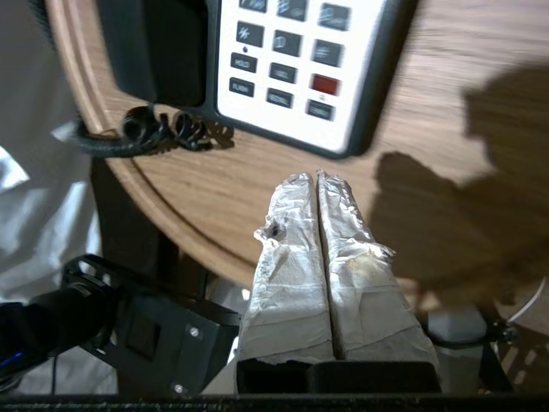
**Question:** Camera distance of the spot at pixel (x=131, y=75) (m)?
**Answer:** Roughly 0.177 m.

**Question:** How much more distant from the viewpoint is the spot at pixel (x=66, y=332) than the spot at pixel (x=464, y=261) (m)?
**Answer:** Roughly 0.286 m.

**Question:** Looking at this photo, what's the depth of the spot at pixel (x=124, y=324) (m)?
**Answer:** Roughly 0.522 m.

